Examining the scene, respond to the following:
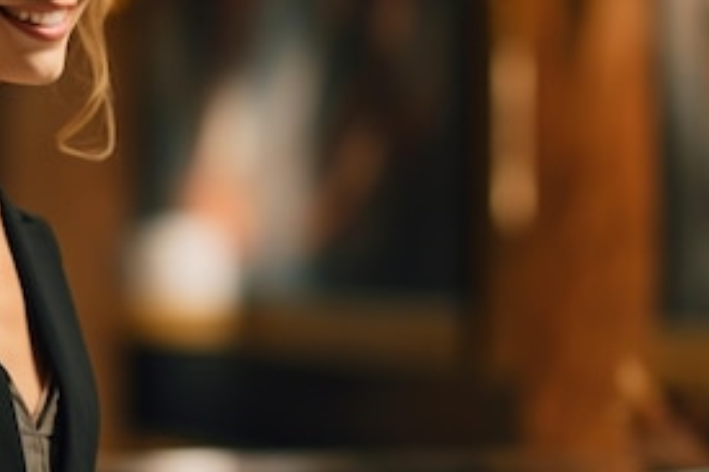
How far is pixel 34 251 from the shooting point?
514cm

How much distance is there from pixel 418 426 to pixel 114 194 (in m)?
7.37

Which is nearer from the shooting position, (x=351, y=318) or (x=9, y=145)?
(x=351, y=318)

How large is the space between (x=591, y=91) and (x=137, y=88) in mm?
9012

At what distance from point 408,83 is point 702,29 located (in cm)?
378

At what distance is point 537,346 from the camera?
16.4 m

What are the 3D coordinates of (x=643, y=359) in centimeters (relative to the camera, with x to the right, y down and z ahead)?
(97, 42, 1479)

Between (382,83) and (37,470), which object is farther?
(382,83)

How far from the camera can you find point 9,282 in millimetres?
5023

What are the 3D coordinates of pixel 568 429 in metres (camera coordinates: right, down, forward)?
(0.79, 0.71, 16.22)

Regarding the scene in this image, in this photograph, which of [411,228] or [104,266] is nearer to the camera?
[411,228]

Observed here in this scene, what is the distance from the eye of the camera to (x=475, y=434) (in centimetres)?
1673

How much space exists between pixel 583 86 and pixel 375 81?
2.46 metres

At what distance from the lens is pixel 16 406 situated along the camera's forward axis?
4708mm

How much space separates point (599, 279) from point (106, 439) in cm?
889

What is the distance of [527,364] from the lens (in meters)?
16.5

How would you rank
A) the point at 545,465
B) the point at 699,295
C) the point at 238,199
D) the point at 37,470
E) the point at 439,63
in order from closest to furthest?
1. the point at 37,470
2. the point at 545,465
3. the point at 699,295
4. the point at 439,63
5. the point at 238,199

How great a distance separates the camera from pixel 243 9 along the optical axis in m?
21.3

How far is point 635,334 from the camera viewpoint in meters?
15.6

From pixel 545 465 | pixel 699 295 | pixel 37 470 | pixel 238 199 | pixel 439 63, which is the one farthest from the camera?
pixel 238 199

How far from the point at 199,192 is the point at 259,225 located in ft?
5.67

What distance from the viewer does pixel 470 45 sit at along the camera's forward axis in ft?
55.2

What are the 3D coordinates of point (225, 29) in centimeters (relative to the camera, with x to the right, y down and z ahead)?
(-64, -103, 2182)
